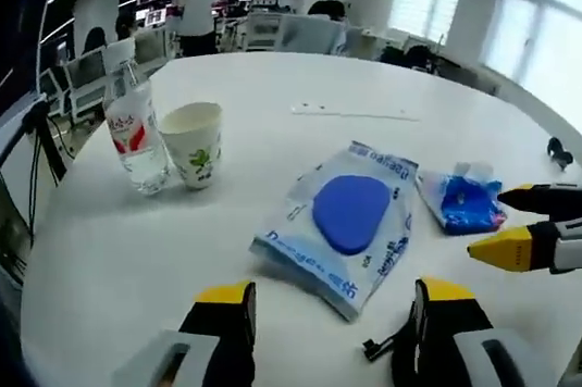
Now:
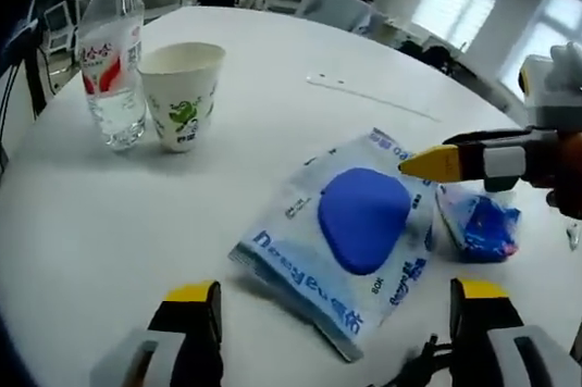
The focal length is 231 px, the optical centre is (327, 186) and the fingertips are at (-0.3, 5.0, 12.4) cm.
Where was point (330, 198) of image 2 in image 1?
[320, 203]
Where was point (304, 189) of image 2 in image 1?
[299, 199]
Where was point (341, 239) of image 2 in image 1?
[332, 231]
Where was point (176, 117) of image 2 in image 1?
[195, 162]
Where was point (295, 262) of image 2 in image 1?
[297, 249]
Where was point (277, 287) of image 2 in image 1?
[287, 268]
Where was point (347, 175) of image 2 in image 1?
[333, 183]
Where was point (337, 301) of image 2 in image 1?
[334, 275]
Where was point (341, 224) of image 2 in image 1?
[331, 220]
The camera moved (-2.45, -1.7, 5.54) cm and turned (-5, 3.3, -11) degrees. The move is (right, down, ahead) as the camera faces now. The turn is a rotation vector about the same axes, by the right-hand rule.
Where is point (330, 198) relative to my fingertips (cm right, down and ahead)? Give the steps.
Match in image 1: (320, 203)
Lens distortion: small
With the camera's turn undone = (320, 203) rotated by (5, -3.3, 11) degrees = (306, 180)
Parallax in x = 306 - 330 = -24 px
Pixels from centre = 306 - 327 = -21 px
Depth = (focal length · move right - pixels from centre · move ahead) / parallax = (231 · (-2.45) - (-21) · 5.54) / (-24) = (-565.95 - (-116.34)) / (-24) = -449.61 / (-24) = 18.7 cm
Right of the camera = (x - centre x) · depth / focal length = (330 - 327) · 18.7 / 231 = 0.2 cm
Down from the camera = (y - centre y) · depth / focal length = (198 - 186) · 18.7 / 231 = 1.0 cm
Offset = (right, down, depth) - fingertips = (0.2, 1.0, 18.7) - (-0.3, 5.0, 12.4) = (0.5, -4.0, 6.3) cm
Between the fingers? no
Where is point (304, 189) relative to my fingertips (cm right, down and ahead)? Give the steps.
Match in image 1: (299, 199)
Lens distortion: small
With the camera's turn undone = (299, 199) rotated by (5, -3.3, 11) degrees = (285, 172)
Parallax in x = 285 - 304 = -19 px
Pixels from centre = 285 - 327 = -42 px
Depth = (focal length · move right - pixels from centre · move ahead) / parallax = (231 · (-2.45) - (-42) · 5.54) / (-19) = (-565.95 - (-232.68)) / (-19) = -333.27 / (-19) = 17.5 cm
Right of the camera = (x - centre x) · depth / focal length = (304 - 327) · 17.5 / 231 = -1.7 cm
Down from the camera = (y - centre y) · depth / focal length = (189 - 186) · 17.5 / 231 = 0.2 cm
Offset = (right, down, depth) - fingertips = (-1.7, 0.2, 17.5) - (-0.3, 5.0, 12.4) = (-1.4, -4.8, 5.1) cm
Between the fingers? no
